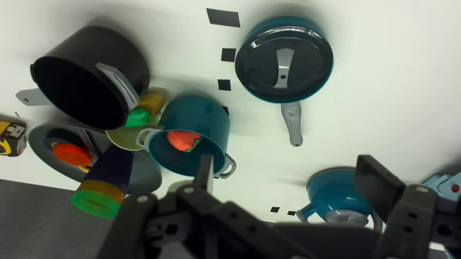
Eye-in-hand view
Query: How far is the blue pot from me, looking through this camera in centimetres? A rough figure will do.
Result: approximately 37 cm
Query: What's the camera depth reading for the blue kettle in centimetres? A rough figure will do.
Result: approximately 47 cm
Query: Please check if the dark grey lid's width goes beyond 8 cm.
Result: yes
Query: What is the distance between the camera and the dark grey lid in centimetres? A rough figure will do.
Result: approximately 33 cm
